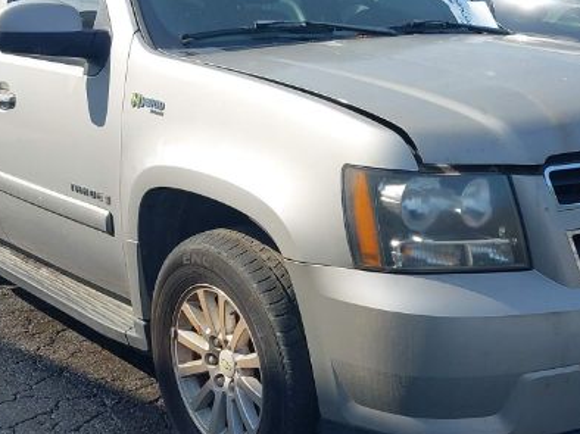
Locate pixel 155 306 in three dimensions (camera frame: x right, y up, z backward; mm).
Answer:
(-444, -297, -3443)

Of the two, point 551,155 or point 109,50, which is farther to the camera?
point 109,50

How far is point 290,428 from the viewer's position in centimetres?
291

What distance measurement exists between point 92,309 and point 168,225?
619 mm

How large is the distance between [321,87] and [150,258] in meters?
0.97

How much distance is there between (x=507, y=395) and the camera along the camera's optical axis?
256 centimetres

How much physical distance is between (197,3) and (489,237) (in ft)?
5.42

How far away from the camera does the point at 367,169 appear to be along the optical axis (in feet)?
8.66

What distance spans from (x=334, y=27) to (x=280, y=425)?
5.46ft

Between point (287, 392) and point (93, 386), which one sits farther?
point (93, 386)

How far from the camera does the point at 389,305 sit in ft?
8.43

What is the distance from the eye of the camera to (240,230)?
3172 millimetres

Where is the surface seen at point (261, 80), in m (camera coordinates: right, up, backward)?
(-0.09, 0.41, -3.10)

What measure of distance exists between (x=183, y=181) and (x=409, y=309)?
0.97 meters

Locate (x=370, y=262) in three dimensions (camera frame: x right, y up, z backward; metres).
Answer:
(0.21, -0.12, -2.64)

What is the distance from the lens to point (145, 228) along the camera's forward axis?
3539 millimetres

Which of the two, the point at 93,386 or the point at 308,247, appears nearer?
the point at 308,247

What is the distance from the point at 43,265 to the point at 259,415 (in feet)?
5.80

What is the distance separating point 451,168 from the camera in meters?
2.62

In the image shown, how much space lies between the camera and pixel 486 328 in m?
2.53

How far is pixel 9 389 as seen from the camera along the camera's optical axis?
4.26 m
